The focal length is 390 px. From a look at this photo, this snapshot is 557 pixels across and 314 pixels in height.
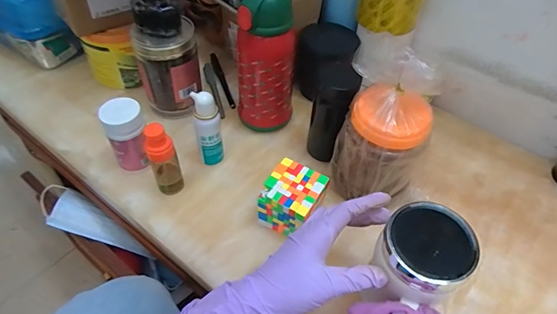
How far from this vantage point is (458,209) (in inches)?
20.26

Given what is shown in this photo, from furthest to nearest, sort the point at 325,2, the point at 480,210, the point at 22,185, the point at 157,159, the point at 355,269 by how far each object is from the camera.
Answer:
the point at 22,185, the point at 325,2, the point at 480,210, the point at 157,159, the point at 355,269

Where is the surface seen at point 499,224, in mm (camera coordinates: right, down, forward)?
(283, 86, 500)

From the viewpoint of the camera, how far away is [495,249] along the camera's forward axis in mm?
473

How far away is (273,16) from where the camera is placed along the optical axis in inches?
18.67

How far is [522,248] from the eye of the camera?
0.479 m

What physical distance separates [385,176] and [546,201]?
25.5cm

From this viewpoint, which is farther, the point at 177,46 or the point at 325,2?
the point at 325,2

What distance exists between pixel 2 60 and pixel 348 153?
63.7 cm

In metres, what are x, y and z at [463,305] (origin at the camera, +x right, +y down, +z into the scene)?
(0.203, 0.163, 0.429)

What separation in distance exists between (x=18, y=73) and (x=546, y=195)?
2.829 feet

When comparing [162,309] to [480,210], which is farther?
[480,210]

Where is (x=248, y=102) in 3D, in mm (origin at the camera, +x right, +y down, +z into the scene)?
(-44, -79, 564)

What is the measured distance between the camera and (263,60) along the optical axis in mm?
502

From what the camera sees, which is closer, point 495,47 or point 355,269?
point 355,269

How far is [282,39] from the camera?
1.624ft

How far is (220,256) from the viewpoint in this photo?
1.510ft

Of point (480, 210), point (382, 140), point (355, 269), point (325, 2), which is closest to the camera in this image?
point (355, 269)

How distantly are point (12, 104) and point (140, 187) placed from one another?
0.993ft

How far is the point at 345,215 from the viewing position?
36.0 cm

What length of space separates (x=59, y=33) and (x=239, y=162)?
41.0 cm

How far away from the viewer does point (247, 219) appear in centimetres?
49.6

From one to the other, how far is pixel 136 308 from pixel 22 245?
741mm
